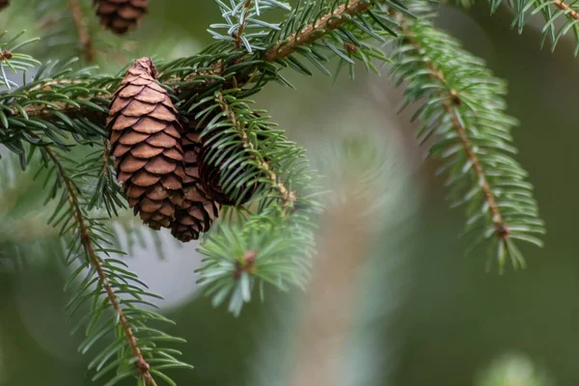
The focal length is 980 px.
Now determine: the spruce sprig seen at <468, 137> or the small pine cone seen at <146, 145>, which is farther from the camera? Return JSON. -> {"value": "spruce sprig"}
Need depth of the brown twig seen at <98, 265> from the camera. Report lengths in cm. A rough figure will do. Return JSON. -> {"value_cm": 28}
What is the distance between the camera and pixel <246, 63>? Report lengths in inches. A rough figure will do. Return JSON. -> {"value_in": 11}
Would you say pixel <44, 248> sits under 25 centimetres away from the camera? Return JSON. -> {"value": false}
